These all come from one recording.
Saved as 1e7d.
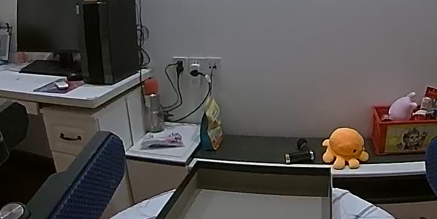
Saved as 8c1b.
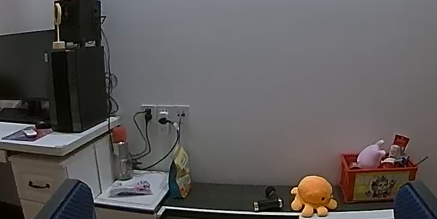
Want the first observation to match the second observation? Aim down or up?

Up.

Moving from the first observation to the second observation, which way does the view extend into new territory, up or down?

Up.

